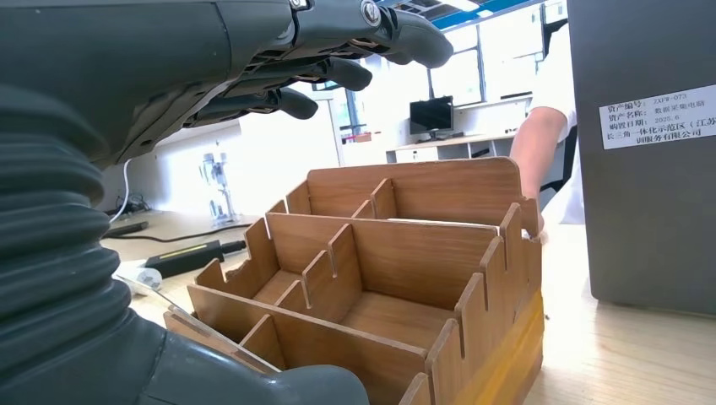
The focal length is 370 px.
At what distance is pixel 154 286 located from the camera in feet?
1.546

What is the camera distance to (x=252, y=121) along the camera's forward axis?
0.555 metres
